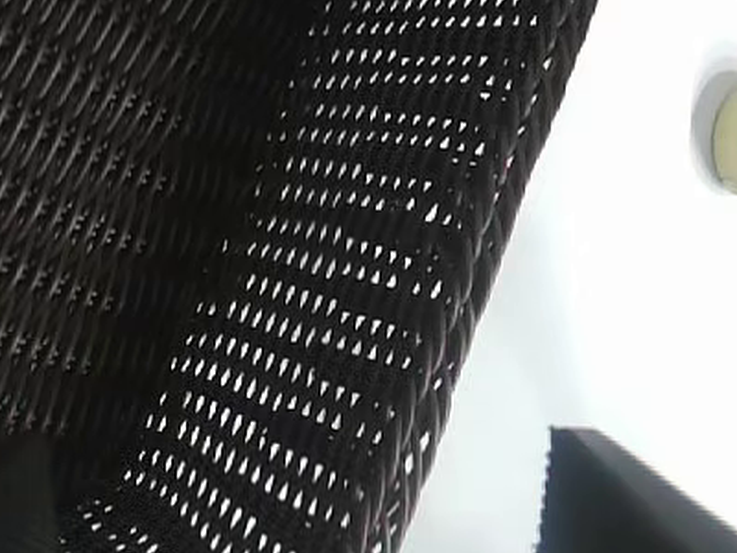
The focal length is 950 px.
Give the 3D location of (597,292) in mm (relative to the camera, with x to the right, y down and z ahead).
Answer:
(109, 7, 463)

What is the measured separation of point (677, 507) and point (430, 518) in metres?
0.316

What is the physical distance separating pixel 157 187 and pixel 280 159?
0.045m

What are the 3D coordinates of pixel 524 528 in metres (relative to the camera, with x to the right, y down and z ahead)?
(0.071, 0.115, 0.442)

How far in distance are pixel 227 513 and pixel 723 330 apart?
0.338m

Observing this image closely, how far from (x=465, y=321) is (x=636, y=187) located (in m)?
0.242

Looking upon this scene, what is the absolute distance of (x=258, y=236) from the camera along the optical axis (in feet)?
1.034

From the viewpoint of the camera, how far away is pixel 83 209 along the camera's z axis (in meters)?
0.289

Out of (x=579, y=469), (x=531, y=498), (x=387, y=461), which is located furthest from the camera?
(x=531, y=498)

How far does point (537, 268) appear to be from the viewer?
0.437 m

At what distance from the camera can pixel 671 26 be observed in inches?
18.68

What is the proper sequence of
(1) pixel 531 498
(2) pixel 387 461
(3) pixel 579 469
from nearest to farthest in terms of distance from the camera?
(3) pixel 579 469
(2) pixel 387 461
(1) pixel 531 498

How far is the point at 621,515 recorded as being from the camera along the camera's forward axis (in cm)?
10.3

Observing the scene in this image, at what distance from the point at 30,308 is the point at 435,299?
0.400ft

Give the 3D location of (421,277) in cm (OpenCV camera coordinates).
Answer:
(1.5, 0.0, 26.9)

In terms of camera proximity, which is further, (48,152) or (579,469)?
(48,152)

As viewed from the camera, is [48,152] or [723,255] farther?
[723,255]

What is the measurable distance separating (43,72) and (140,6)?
38mm

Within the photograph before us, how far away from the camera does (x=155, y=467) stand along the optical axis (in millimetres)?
304

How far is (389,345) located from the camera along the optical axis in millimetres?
267

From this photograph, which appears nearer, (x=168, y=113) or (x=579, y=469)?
(x=579, y=469)

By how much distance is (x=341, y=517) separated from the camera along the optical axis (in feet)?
0.827

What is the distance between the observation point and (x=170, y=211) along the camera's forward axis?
0.304m
